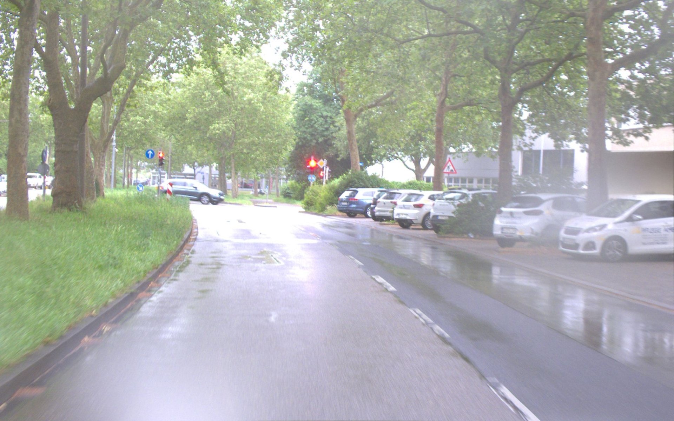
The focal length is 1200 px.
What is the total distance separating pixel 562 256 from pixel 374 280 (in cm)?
805

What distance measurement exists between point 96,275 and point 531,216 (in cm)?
1766

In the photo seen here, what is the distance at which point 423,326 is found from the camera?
1294 cm

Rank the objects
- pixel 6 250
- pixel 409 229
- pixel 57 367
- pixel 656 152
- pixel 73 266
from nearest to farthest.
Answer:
pixel 57 367 < pixel 73 266 < pixel 6 250 < pixel 409 229 < pixel 656 152

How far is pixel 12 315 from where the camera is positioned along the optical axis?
1055cm

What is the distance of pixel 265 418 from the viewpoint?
8.04 metres

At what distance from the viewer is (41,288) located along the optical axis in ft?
40.1

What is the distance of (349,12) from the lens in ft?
132

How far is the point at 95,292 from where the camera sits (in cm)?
1249

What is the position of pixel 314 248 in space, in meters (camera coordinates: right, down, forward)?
(-0.44, 0.90, 25.81)

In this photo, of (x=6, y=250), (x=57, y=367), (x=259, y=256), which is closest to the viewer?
(x=57, y=367)

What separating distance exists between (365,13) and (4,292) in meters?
33.0

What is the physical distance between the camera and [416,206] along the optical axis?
44799mm

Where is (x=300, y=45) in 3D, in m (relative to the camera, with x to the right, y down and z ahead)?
(-1.65, -7.76, 58.50)

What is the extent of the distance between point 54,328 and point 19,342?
1085 mm

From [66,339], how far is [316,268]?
10534 mm

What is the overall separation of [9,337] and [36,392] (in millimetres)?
657

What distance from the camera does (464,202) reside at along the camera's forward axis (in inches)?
1547

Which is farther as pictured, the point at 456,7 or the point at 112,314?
the point at 456,7

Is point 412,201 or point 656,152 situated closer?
point 412,201

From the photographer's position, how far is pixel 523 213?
1199 inches

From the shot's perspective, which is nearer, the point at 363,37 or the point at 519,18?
the point at 519,18

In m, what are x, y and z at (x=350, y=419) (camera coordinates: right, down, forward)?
(0.10, 1.42, 8.04)
